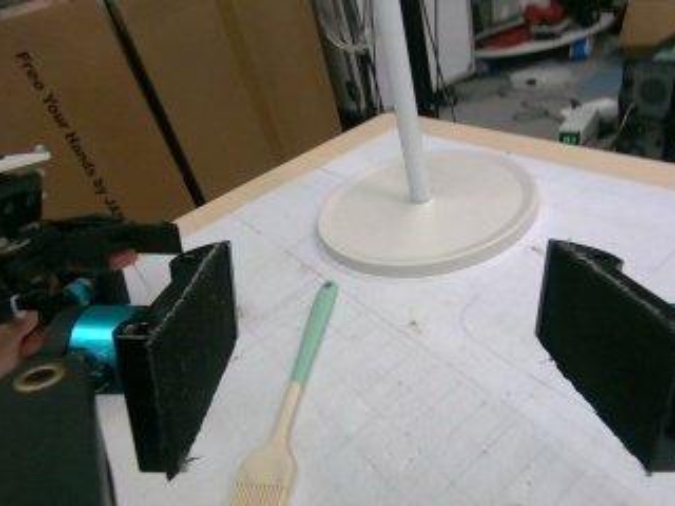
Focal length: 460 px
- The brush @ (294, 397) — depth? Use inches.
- 11.6 in.
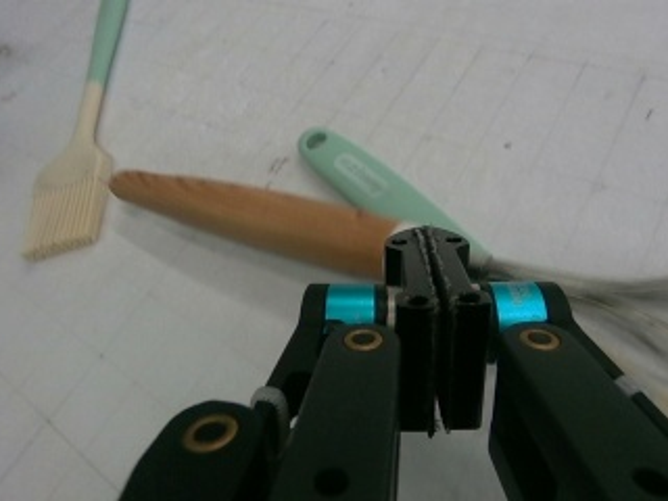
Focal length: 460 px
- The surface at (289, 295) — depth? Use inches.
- 5.7 in.
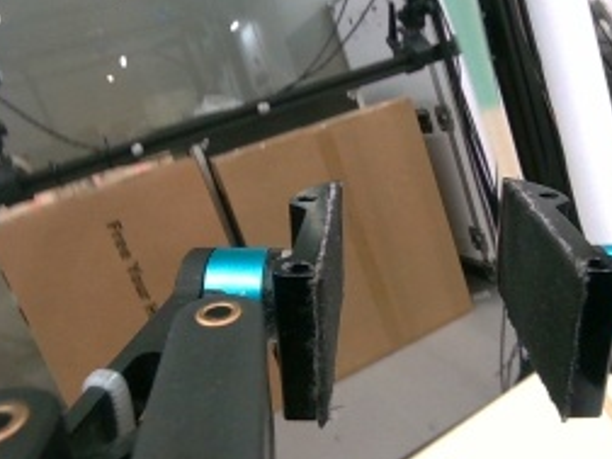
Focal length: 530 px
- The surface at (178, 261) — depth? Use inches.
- 69.1 in.
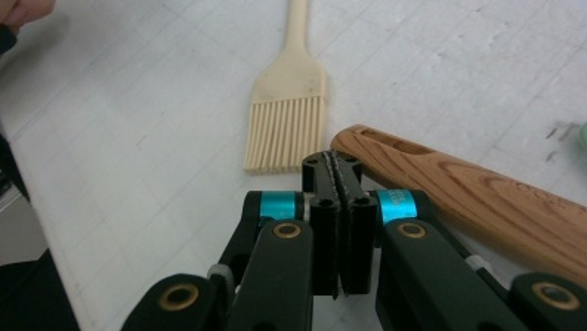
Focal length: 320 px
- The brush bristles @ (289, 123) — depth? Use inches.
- 4.7 in.
